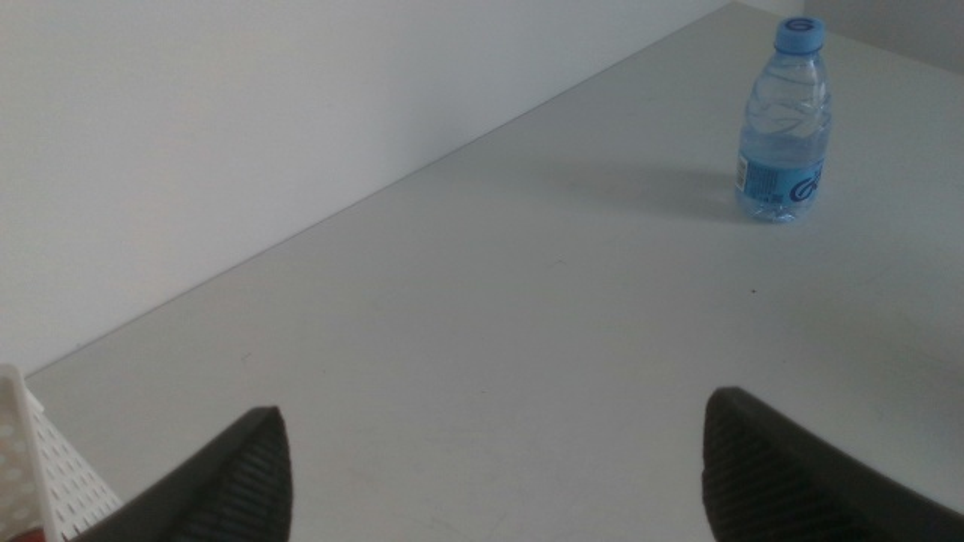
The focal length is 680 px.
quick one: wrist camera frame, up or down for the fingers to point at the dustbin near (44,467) It's down.
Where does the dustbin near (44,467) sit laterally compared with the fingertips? Close to 233 mm left.
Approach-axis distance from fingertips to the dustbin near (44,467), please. Estimated 197 mm.
